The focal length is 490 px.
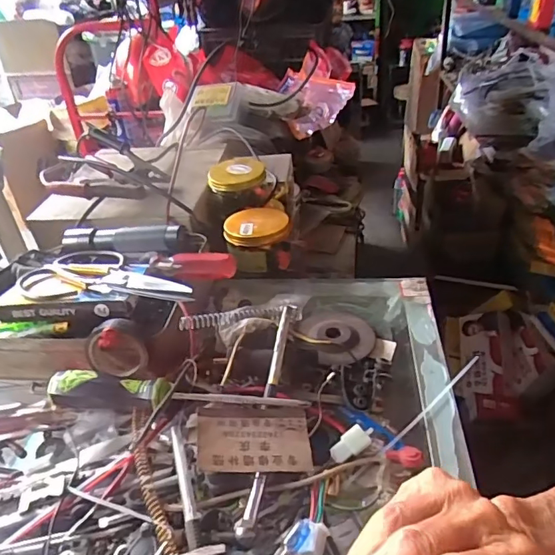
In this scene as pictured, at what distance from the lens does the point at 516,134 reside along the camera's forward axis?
180.8 cm

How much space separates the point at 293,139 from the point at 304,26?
430 millimetres

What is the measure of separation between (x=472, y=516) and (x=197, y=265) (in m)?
0.350

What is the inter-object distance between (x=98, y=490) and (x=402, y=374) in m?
0.282

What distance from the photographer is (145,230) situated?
1.823ft

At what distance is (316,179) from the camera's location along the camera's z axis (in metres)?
1.086

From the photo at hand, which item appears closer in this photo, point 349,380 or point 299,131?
point 349,380

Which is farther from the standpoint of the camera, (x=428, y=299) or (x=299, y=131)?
(x=299, y=131)

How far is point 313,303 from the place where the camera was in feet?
1.890

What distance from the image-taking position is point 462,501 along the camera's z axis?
0.245 meters

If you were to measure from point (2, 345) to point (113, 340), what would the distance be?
0.128 m

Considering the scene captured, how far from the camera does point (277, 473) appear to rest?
372 mm

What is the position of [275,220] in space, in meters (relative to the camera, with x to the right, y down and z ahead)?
(-0.002, -0.073, 0.633)

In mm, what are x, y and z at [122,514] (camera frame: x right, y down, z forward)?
(-112, 171, 354)

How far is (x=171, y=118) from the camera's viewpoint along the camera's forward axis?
105.7cm

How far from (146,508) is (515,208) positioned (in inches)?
65.85

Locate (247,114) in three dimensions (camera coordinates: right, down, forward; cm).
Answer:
(-6.6, -36.5, 109.7)

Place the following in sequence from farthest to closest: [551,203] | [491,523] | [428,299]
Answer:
1. [551,203]
2. [428,299]
3. [491,523]

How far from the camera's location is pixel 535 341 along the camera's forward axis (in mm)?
1351

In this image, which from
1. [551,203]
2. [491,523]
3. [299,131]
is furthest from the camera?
[551,203]

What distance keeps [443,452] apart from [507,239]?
1.450 m

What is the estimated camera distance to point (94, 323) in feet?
1.552

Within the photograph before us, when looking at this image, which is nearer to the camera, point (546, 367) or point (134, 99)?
point (546, 367)
